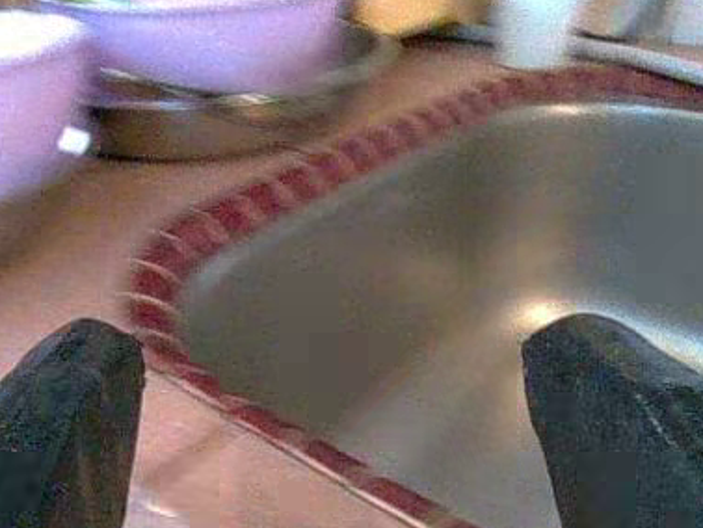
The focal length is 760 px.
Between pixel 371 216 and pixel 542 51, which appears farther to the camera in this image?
pixel 542 51

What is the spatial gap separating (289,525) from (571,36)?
1.180 feet

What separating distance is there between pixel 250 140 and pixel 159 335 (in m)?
0.13

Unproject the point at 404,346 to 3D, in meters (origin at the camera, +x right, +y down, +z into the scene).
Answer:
(0.027, 0.043, 0.391)

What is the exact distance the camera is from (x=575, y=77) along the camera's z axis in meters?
0.42

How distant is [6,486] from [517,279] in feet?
1.32

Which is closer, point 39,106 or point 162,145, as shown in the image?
point 39,106

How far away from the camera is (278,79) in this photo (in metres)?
0.32

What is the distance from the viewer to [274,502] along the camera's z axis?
0.15 metres

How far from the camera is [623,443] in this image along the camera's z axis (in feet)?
0.25

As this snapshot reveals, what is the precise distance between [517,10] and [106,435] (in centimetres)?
38.8

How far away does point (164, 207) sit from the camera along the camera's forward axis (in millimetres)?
278

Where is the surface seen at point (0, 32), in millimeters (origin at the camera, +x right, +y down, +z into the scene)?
(-135, -89, 278)

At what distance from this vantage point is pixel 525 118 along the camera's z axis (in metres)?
0.41

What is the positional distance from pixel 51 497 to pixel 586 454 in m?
0.06

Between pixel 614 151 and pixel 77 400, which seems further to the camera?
pixel 614 151

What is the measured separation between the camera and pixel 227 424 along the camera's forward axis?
0.553ft

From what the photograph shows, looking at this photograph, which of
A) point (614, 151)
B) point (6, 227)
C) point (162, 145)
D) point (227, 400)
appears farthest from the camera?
point (614, 151)

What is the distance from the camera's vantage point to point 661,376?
0.263 ft

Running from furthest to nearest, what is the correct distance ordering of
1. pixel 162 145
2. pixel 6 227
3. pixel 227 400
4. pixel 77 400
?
pixel 162 145, pixel 6 227, pixel 227 400, pixel 77 400

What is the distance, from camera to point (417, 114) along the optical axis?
0.37 metres

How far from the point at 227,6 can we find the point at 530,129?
0.19 metres

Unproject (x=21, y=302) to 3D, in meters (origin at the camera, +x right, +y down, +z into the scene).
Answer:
(-0.098, 0.011, 0.213)
